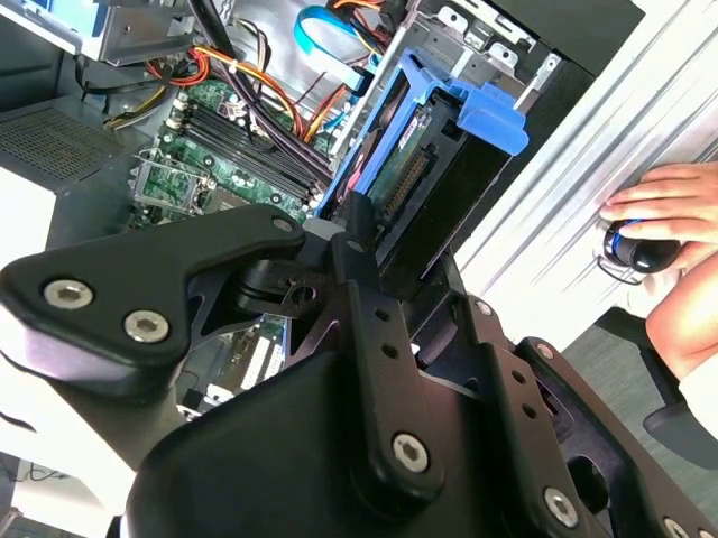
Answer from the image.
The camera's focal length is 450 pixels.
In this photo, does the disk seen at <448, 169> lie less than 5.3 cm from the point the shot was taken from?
No
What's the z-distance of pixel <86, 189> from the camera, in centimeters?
Approximately 35.3 cm.
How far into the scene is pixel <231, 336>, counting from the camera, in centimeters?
It's roughly 50.8 cm from the lens.
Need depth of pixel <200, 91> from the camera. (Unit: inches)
I'd estimate 16.0 in.
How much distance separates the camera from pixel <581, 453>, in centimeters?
Its depth is about 9.8 cm.
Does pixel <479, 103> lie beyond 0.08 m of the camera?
Yes
